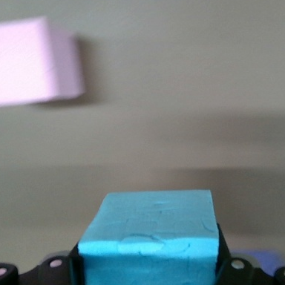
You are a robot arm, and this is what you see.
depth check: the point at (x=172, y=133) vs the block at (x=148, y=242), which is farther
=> The point at (x=172, y=133)
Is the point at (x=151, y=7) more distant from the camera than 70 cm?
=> No
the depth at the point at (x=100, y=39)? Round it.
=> 28 cm
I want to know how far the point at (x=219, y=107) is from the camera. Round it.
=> 28 cm
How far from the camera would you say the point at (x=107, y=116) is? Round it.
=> 30 cm
